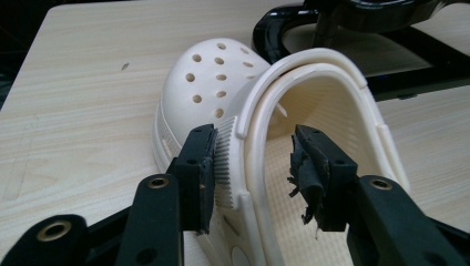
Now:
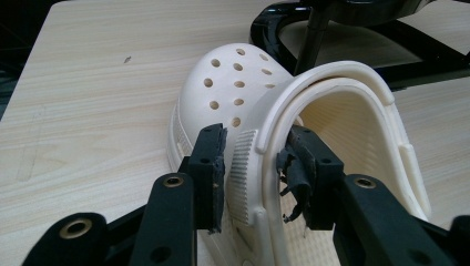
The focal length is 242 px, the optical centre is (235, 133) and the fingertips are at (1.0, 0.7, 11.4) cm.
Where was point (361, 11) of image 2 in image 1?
[371, 17]
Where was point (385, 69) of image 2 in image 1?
[394, 75]
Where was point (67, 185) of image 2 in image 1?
[57, 205]
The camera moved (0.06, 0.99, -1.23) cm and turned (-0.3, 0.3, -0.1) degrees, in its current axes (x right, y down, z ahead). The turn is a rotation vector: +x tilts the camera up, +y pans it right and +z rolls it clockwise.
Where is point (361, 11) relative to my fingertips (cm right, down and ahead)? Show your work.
Same point in image 1: (371, 17)
Lens distortion: small
Without the rotation = (371, 17) rotated by (0.3, -0.3, 0.1) degrees = (370, 16)
Disparity in x = 370 - 361 = 9 px, too small to triangulate
Estimated depth: about 17.6 cm
Right of the camera: about 9.3 cm
Down from the camera: about -9.0 cm
From the fingertips = (right, down, depth) - fingertips = (9.3, -9.0, 17.6) - (1.0, 0.7, 11.4) = (8.3, -9.7, 6.2) cm
Between the fingers? no
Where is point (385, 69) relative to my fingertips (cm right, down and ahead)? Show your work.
Same point in image 1: (394, 75)
Lens distortion: small
Without the rotation = (394, 75) rotated by (0.3, -0.3, 0.1) degrees = (392, 74)
Disparity in x = 392 - 385 = 7 px, too small to triangulate
Estimated depth: about 28.7 cm
Right of the camera: about 18.0 cm
Down from the camera: about -7.7 cm
From the fingertips = (right, down, depth) - fingertips = (18.0, -7.7, 28.7) - (1.0, 0.7, 11.4) = (17.0, -8.4, 17.3) cm
Between the fingers? no
